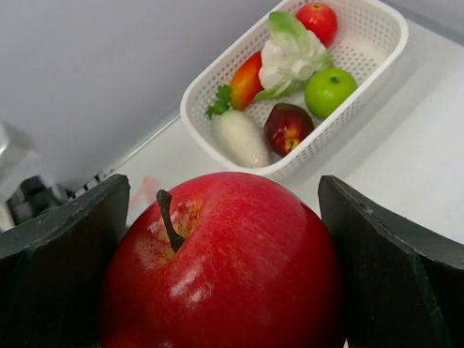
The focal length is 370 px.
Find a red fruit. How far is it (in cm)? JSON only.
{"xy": [250, 285], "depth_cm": 8.8}
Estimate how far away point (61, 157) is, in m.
0.713
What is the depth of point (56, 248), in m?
0.085
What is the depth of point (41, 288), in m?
0.080
